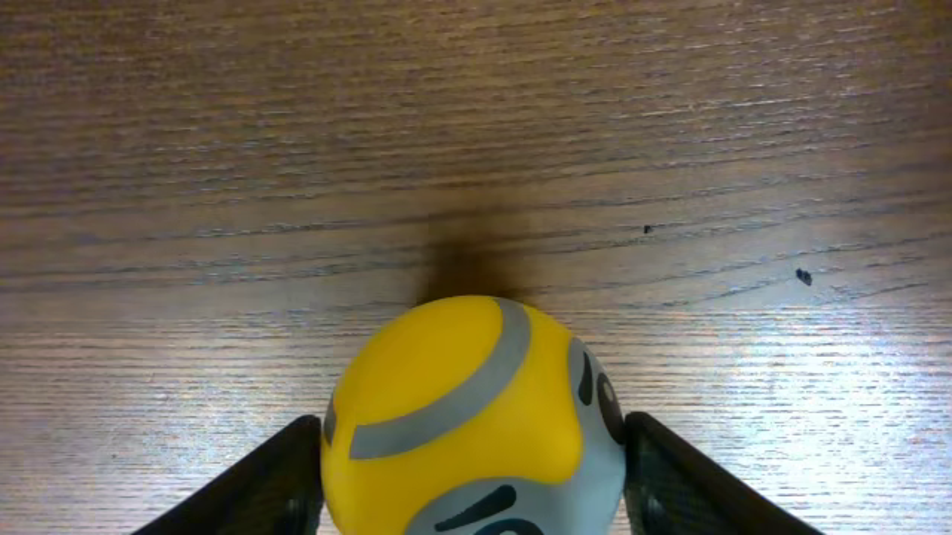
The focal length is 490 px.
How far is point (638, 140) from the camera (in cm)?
10.9
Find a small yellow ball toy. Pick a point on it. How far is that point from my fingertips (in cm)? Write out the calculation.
Where the fingertips would meet: pixel (472, 439), depth ≈ 9.5 cm
Small yellow ball toy: pixel (470, 443), depth ≈ 7.8 cm
Forward = object depth − fingertip depth = 7.8 − 9.5 = -1.7 cm
Right of the fingertips ≈ 0.0 cm
Down from the fingertips ≈ -0.5 cm
Distance = √(forward² + right² + down²) = √((-1.7)² + 0.0² + (-0.5)²) = 1.8 cm
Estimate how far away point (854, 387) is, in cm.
12.4
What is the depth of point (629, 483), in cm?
9.1
